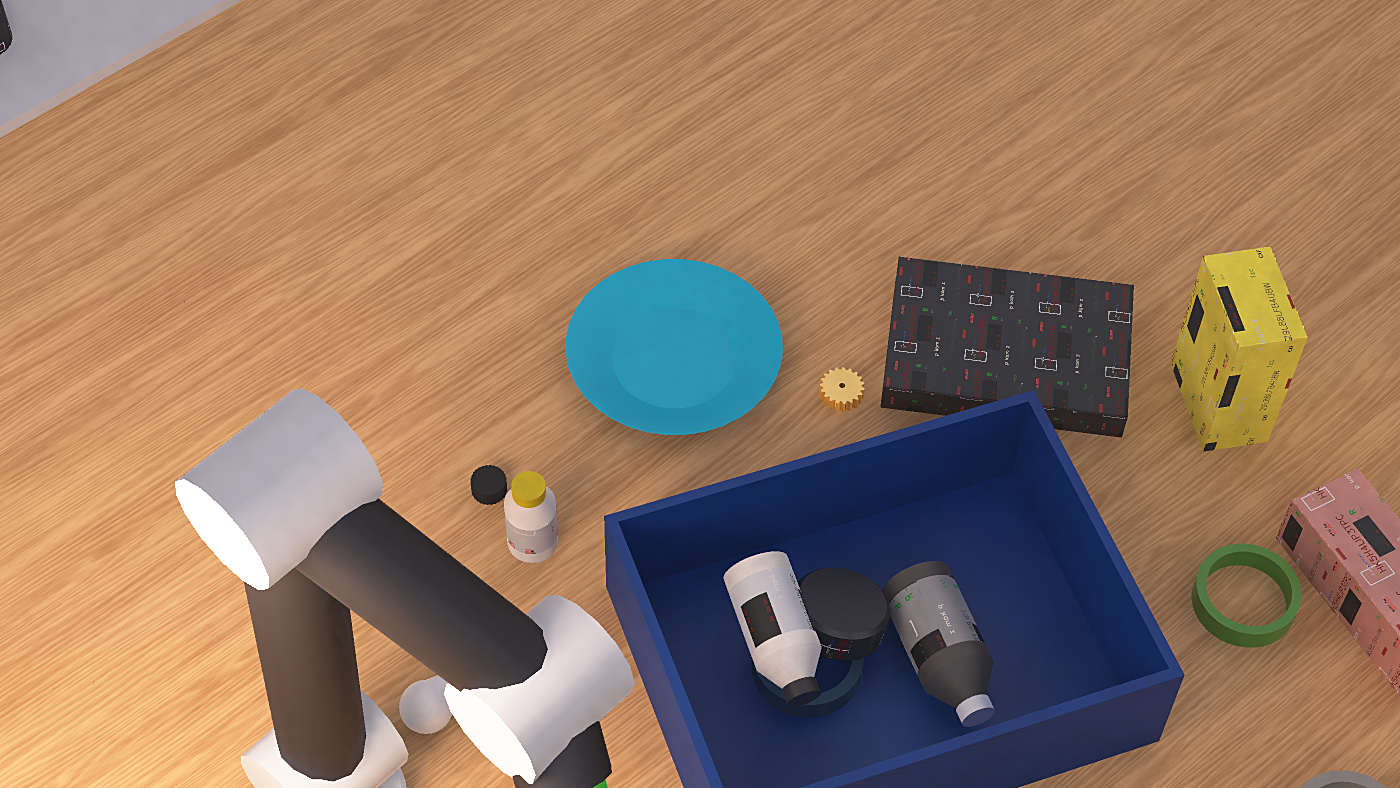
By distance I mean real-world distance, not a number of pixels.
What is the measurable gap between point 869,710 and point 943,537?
19.0cm

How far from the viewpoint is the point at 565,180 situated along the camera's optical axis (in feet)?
7.90

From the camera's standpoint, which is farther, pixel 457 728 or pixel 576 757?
pixel 457 728

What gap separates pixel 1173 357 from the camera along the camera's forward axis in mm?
2280

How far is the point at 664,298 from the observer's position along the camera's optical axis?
2.32m

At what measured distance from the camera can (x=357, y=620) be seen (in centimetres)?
211.8

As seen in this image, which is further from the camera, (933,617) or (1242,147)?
(1242,147)

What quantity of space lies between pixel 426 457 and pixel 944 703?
527mm

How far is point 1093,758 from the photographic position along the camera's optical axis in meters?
2.04

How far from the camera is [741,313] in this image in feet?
7.55

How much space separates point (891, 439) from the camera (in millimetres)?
2093

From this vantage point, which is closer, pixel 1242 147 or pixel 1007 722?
pixel 1007 722

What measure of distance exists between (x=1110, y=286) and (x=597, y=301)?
0.49 m

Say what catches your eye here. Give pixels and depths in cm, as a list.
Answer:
- cap [488,484]: 218.2 cm
- bottle [776,624]: 199.6 cm

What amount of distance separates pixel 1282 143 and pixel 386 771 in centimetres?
114.4

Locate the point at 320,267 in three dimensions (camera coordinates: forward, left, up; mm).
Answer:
(2341, 369, 123)

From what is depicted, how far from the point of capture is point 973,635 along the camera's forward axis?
2.05 meters

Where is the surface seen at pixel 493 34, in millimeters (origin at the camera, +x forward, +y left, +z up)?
(2520, 216, 377)
